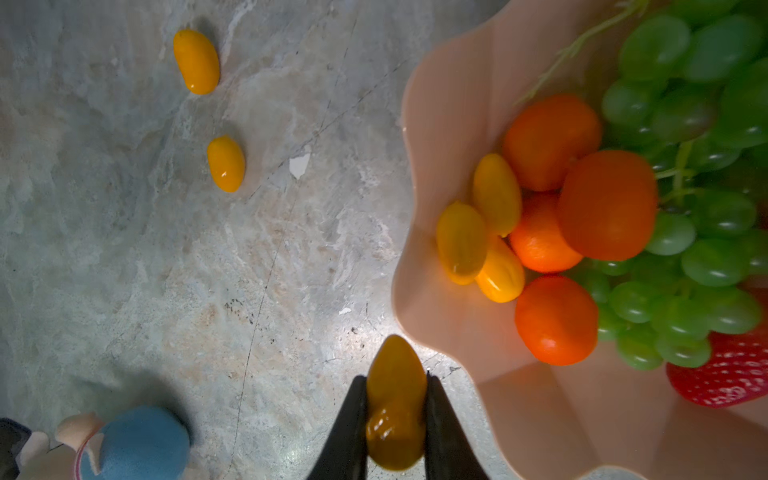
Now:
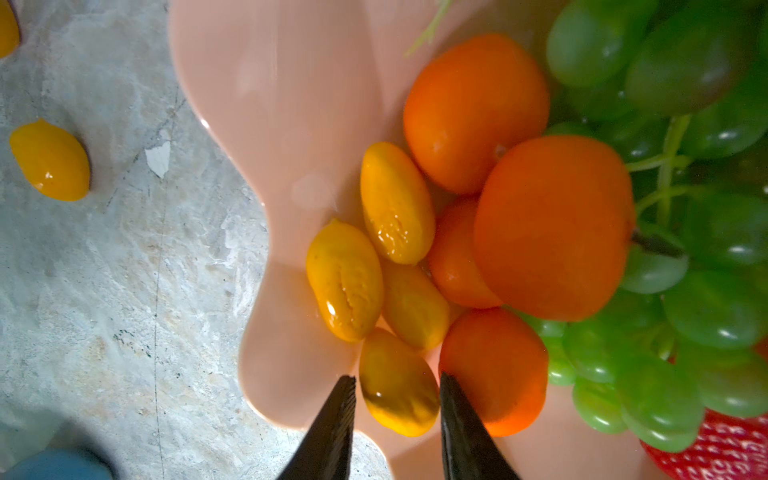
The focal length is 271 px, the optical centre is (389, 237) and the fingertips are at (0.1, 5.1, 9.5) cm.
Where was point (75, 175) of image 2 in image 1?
[236, 174]
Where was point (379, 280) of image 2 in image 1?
[484, 244]
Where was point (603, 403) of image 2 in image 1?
[640, 345]
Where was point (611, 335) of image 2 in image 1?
[645, 288]
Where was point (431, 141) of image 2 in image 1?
[525, 156]
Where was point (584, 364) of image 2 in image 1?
[624, 308]
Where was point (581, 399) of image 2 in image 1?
[623, 346]
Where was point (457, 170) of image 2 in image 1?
[541, 175]
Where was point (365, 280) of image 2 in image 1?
[475, 242]
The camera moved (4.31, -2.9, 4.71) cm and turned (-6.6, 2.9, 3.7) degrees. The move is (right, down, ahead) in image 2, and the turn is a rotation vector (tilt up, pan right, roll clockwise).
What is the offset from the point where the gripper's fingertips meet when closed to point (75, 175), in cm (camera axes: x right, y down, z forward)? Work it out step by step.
In image 1: (236, 174)
Lens distortion: small
Without the rotation = (236, 174) rotated by (6.6, -2.9, -3.7) degrees = (207, 149)
Disparity in x = 207 − 75 = 132 px
Pixels from centre = 207 − 389 = -182 px
Depth = (focal length × move right − pixels from centre × move ahead) / disparity = (271 × 4.31 − (-182) × 4.71) / 132 = (1168.01 − (-857.22)) / 132 = 2025.23 / 132 = 15.3 cm
Right of the camera ≈ -17.9 cm
Down from the camera ≈ -3.3 cm
Offset = (right, down, depth) − fingertips = (-17.9, -3.3, 15.3) − (0.1, 5.1, 9.5) = (-18.0, -8.4, 5.8) cm
Between the fingers? no
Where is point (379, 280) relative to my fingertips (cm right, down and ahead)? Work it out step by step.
In image 1: (484, 244)
Lens distortion: small
Without the rotation = (484, 244) rotated by (6.6, -2.9, -3.7) degrees = (469, 207)
Disparity in x = 469 − 379 = 90 px
Pixels from centre = 469 − 389 = 80 px
Depth = (focal length × move right − pixels from centre × move ahead) / disparity = (271 × 4.31 − 80 × 4.71) / 90 = (1168.01 − 376.8) / 90 = 791.21 / 90 = 8.8 cm
Right of the camera = (x − centre x) × depth / focal length = (379 − 389) × 8.8 / 271 = -0.3 cm
Down from the camera = (y − centre y) × depth / focal length = (280 − 237) × 8.8 / 271 = 1.4 cm
Offset = (right, down, depth) − fingertips = (-0.3, 1.4, 8.8) − (0.1, 5.1, 9.5) = (-0.4, -3.7, -0.7) cm
Between the fingers? no
